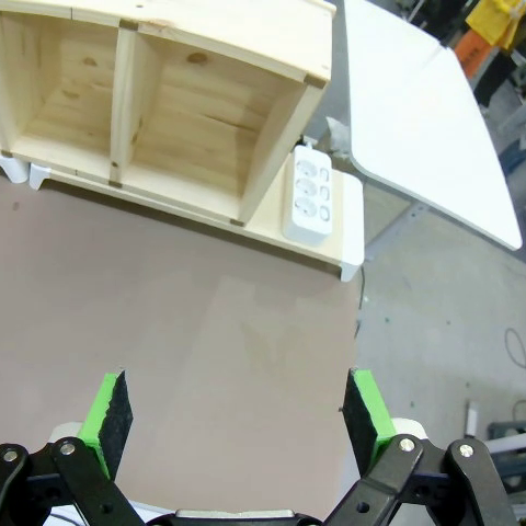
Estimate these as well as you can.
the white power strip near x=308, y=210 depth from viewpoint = 0.60 m.
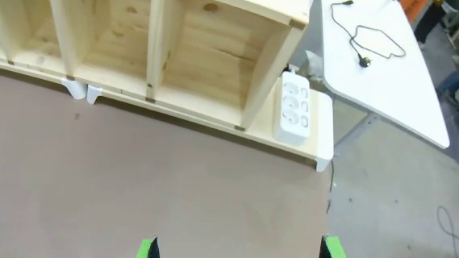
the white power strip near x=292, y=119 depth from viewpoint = 0.60 m.
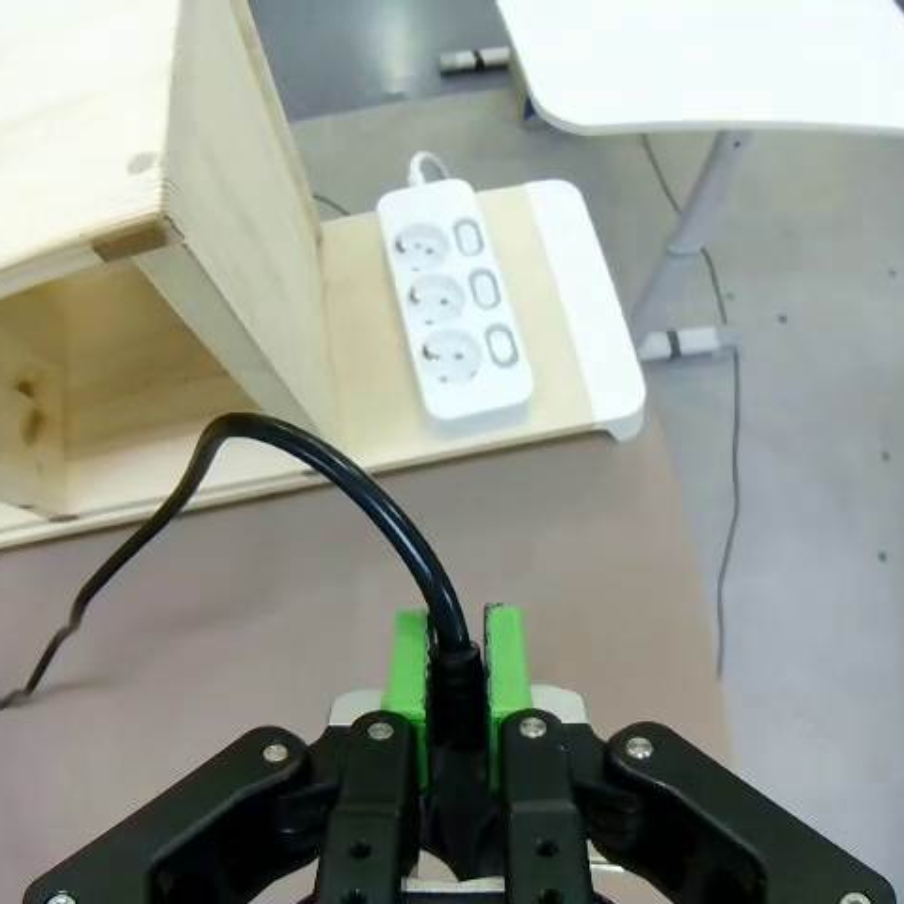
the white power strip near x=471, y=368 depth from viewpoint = 0.41 m.
